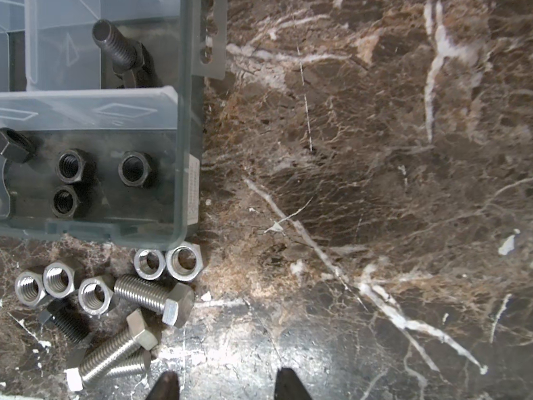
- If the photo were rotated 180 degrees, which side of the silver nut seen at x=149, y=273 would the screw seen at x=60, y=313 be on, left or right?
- Right
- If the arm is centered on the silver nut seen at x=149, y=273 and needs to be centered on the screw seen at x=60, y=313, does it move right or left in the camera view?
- Left
